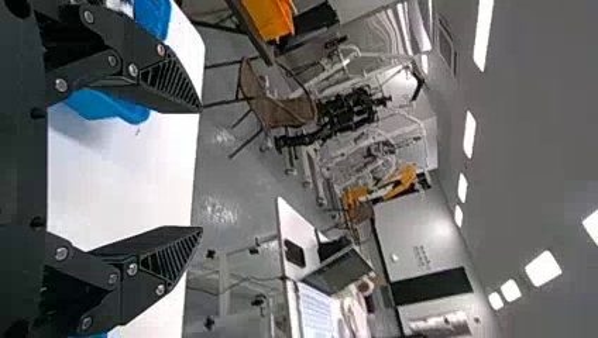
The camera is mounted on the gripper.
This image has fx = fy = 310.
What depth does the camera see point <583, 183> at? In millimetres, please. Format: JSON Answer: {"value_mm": 2781}
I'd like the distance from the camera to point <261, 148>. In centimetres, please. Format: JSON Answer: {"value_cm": 316.8}
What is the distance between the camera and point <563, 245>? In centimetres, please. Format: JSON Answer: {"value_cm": 336.4}
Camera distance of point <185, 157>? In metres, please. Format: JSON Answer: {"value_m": 0.595}
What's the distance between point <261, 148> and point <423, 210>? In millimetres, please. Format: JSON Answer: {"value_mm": 5798}
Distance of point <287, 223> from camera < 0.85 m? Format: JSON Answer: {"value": false}
